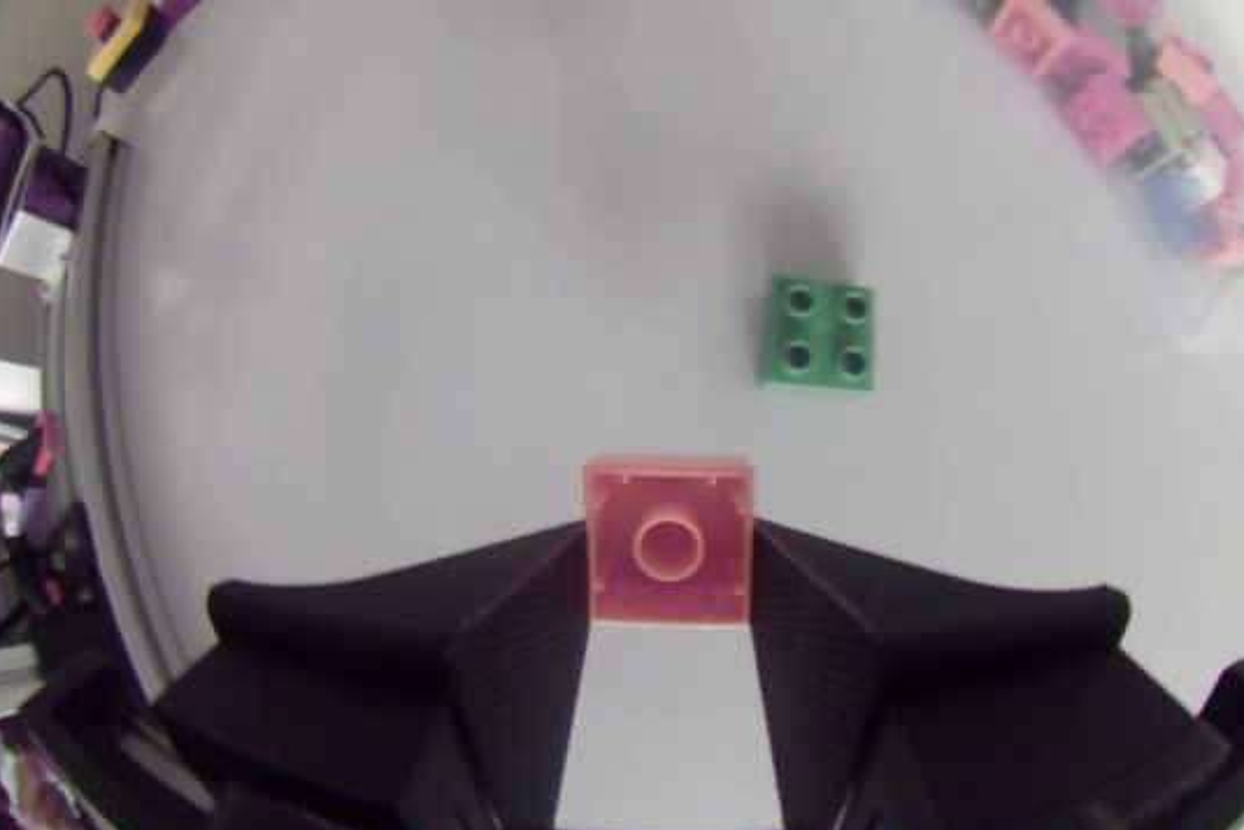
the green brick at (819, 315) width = 3.1 centimetres.
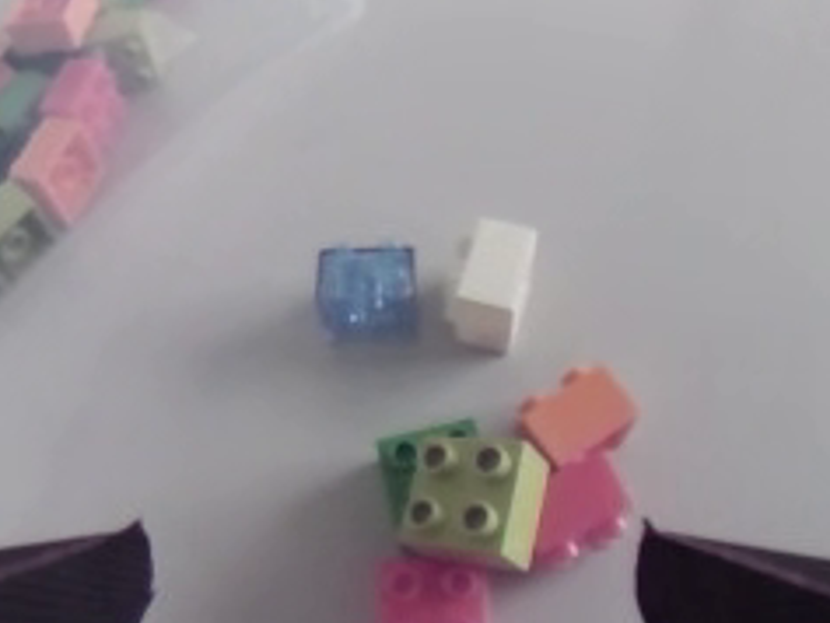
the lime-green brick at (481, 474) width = 3.6 centimetres.
